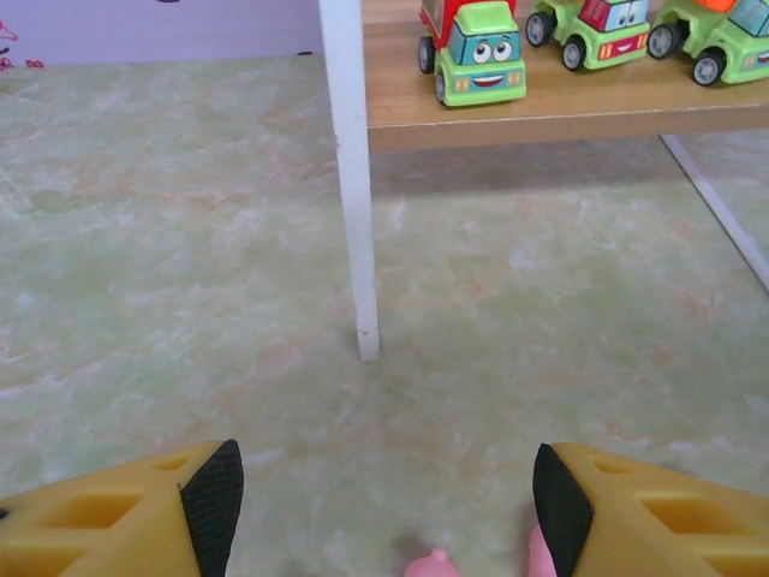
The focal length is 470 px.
**Question:** Would nudging the camera leftward bring the green truck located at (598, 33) closer to the middle of the view?
**Answer:** no

**Question:** I want a half-size crop that excludes the green truck. Which half do I discard, left or right?
**Answer:** right

